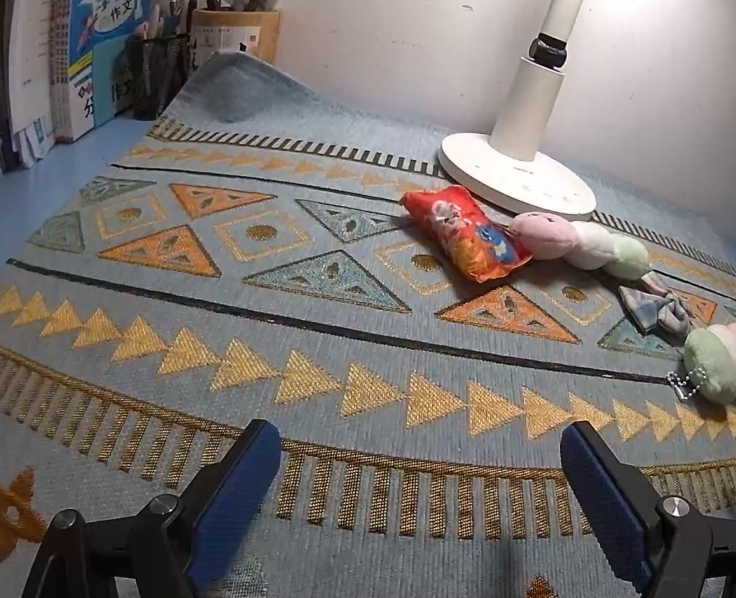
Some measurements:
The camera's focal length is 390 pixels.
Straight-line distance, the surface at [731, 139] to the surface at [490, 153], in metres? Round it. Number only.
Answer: 0.36
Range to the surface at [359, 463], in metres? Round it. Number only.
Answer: 0.13
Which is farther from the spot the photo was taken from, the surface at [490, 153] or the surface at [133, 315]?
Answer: surface at [490, 153]
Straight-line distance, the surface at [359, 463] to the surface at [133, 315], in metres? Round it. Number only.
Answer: 0.12
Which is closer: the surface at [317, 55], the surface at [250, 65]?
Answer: surface at [250, 65]
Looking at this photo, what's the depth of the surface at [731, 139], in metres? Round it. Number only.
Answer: 0.31
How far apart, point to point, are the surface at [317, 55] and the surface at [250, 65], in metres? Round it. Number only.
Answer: 0.09
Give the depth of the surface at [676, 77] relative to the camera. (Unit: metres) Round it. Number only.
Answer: 0.29
